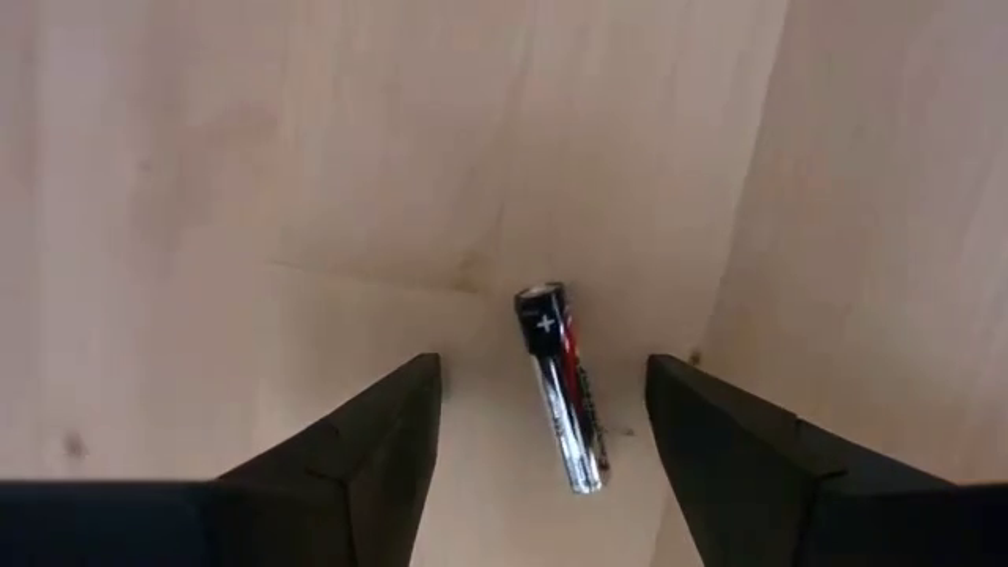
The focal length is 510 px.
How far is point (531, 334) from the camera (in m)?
0.10
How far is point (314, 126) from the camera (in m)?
0.10
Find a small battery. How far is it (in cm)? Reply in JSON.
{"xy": [541, 301], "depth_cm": 10.3}
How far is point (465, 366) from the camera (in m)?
0.11
